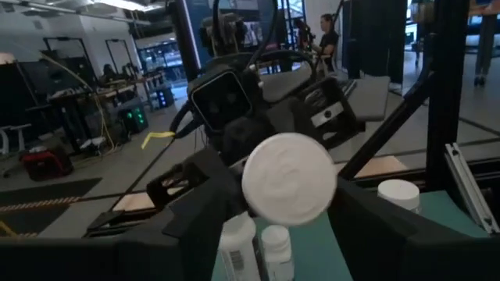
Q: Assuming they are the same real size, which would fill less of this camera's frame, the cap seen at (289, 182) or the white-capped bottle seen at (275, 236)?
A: The white-capped bottle
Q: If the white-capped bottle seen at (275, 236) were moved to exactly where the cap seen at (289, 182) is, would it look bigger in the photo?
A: Yes
